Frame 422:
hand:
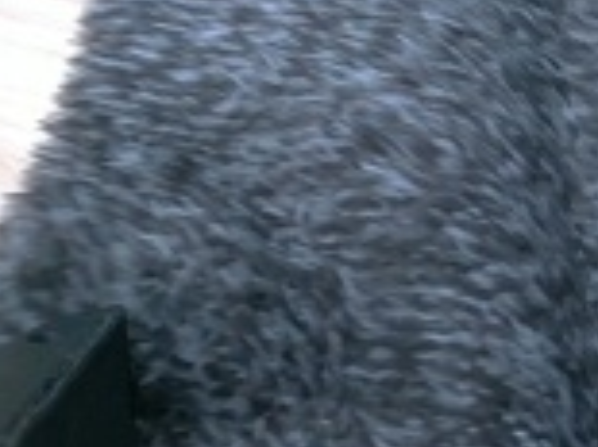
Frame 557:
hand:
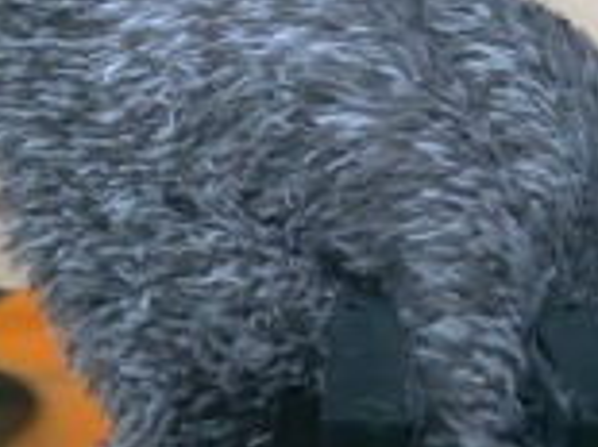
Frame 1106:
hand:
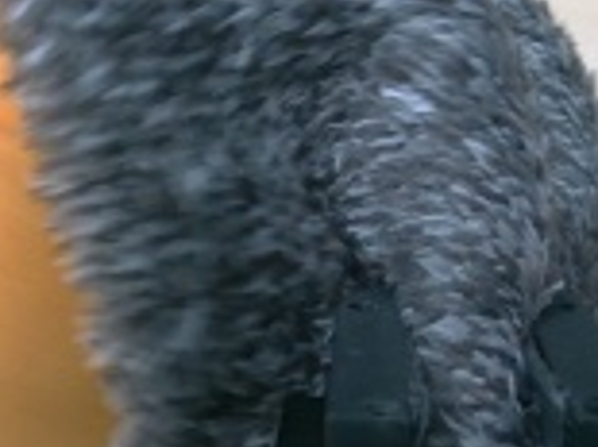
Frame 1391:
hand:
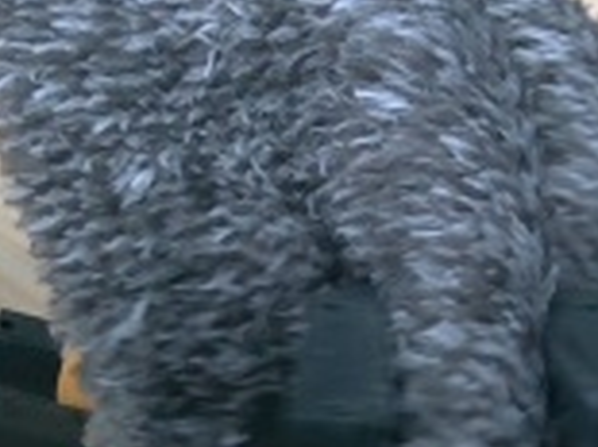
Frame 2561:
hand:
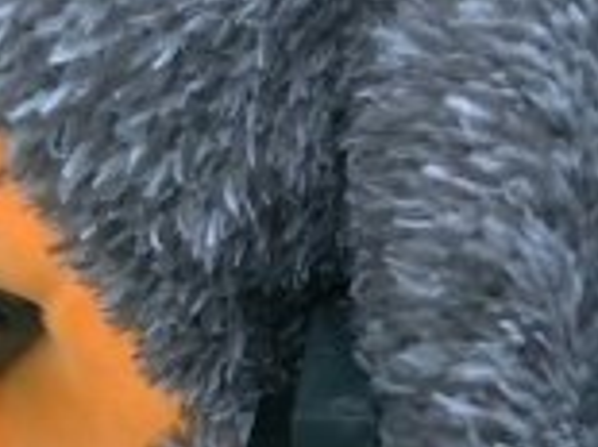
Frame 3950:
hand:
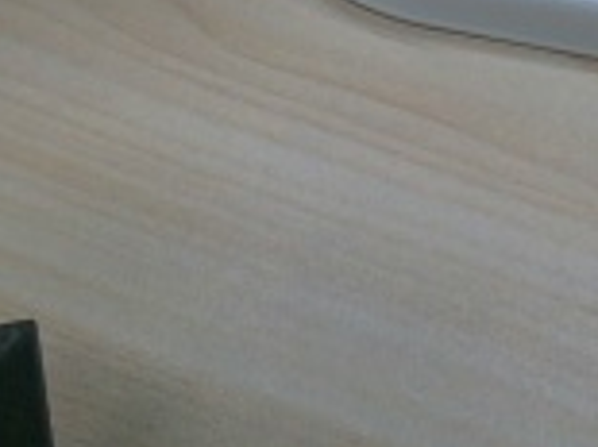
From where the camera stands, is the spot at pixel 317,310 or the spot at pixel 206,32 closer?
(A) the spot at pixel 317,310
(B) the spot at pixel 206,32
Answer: (A) the spot at pixel 317,310
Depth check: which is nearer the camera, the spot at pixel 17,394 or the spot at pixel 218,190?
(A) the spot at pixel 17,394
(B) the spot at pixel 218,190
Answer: (A) the spot at pixel 17,394
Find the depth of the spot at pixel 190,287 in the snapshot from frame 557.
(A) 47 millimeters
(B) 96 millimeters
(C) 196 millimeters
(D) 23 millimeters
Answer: (B) 96 millimeters
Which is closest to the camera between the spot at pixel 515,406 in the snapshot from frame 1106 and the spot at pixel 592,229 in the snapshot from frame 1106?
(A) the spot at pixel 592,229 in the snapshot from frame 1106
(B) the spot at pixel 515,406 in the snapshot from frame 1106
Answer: (B) the spot at pixel 515,406 in the snapshot from frame 1106
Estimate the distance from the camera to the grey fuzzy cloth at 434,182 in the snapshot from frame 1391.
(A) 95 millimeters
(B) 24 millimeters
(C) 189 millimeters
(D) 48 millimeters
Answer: (A) 95 millimeters
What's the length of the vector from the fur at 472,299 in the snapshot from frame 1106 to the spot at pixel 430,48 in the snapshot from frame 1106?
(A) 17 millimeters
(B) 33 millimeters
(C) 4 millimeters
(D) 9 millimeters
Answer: (B) 33 millimeters
